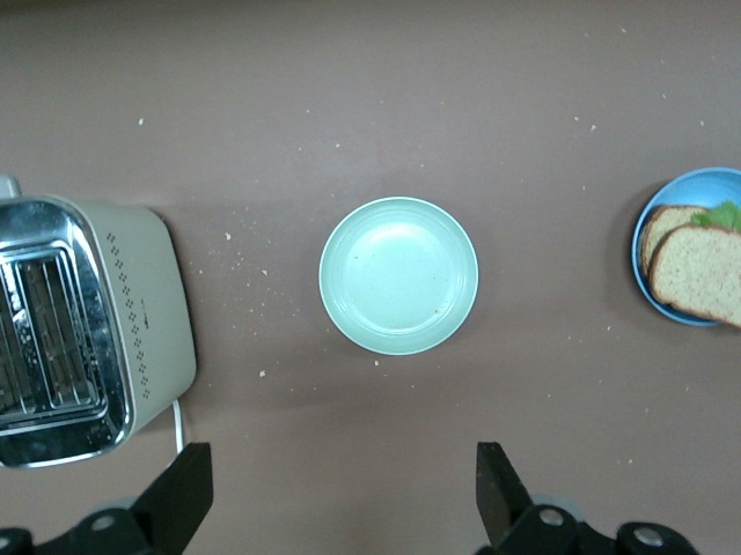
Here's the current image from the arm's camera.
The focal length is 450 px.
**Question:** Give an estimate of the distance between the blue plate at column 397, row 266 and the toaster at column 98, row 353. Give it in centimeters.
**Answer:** Estimated: 33.9 centimeters.

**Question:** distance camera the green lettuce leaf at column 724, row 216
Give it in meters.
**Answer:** The green lettuce leaf at column 724, row 216 sits about 0.540 meters away.

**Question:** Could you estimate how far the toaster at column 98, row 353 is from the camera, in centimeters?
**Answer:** That's 40.4 centimeters.

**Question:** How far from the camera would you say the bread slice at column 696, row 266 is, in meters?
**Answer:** 0.536 meters.

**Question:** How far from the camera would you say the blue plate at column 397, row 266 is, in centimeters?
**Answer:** It's roughly 57.5 centimeters from the lens.

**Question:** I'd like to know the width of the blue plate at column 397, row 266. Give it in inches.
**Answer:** Around 7.8 inches, I'd say.

